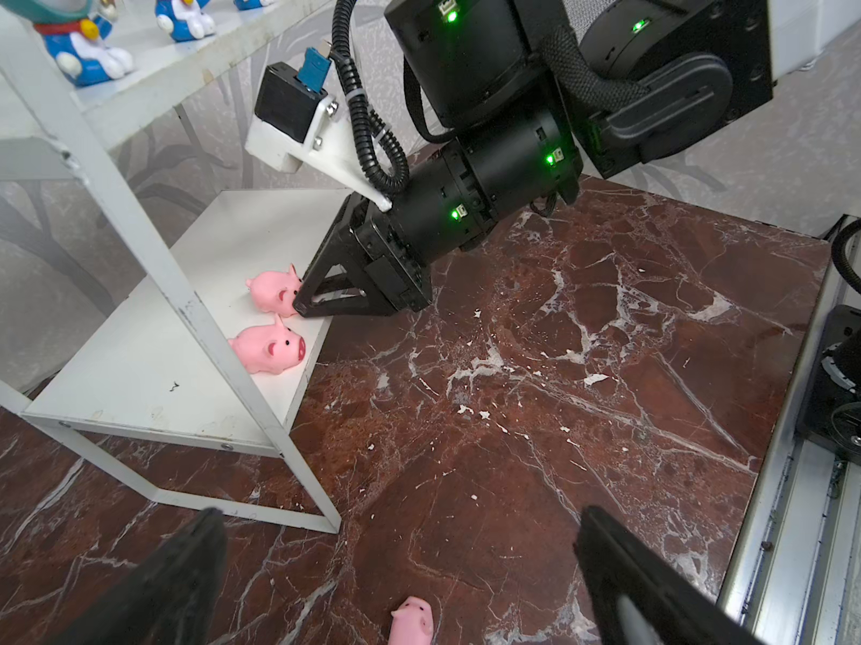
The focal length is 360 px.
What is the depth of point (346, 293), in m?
0.283
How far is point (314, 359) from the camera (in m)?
0.271
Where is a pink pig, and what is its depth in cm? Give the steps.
Pixel: (269, 348)
Endpoints: (258, 326), (281, 372)
Apparent span = √((281 − 258)² + (372 − 326)²) = 51 px
Physical span ≈ 3.3 cm
Distance from the camera = focal length × physical span / apparent span = 360 × 3.3 / 51 = 23.3 cm
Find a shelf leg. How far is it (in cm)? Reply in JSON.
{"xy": [39, 86], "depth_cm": 9.0}
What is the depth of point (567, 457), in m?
0.358
